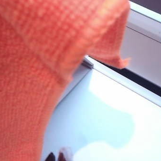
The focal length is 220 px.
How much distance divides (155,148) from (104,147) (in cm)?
5.7

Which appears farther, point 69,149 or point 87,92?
point 87,92

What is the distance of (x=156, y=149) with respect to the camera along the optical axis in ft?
0.826

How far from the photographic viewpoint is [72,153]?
24.2cm

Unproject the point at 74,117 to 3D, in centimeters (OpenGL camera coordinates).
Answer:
(-0.7, -4.5, -26.5)

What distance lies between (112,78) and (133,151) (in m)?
0.099

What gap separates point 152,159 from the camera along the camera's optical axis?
24.5cm

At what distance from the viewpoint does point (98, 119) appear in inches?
10.49

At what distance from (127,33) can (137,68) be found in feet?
0.223

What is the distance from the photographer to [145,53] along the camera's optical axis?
0.328m

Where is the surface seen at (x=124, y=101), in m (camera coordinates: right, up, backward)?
(0.056, -0.028, -0.282)

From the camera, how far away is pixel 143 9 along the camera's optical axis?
0.365 m

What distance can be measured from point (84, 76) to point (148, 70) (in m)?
0.093

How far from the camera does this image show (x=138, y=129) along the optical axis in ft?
0.862

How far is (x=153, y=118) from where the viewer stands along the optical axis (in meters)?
0.272

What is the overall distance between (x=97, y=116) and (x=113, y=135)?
0.029m

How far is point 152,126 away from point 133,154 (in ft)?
0.143

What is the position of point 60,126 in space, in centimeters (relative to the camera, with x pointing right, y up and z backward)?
(-2.4, -5.4, -25.7)

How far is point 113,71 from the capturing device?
1.007 feet
